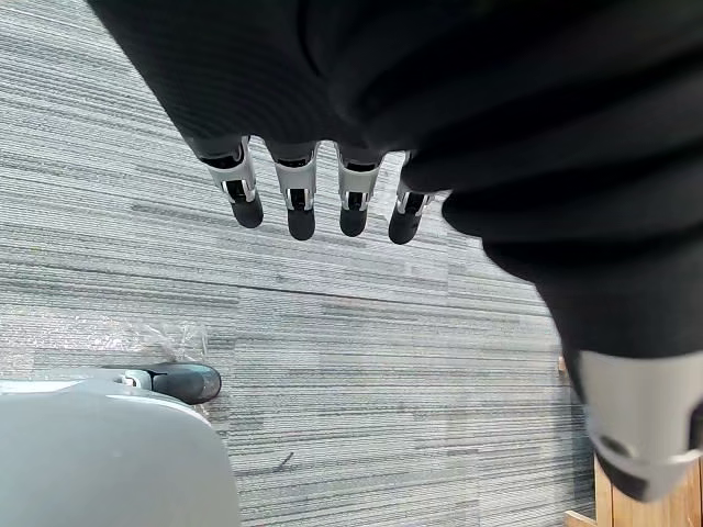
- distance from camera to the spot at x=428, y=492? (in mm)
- Roughly 646mm.
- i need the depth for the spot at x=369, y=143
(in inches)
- Approximately 2.6in.
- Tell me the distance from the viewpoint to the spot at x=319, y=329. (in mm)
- The camera is 590mm from the spot at x=319, y=329.
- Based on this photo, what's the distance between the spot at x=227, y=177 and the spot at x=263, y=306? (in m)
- They're about 0.450m apart.
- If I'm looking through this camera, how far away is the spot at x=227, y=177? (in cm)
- The spot at x=227, y=177 sits about 13.4cm away.
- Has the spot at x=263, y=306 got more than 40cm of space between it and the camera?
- yes
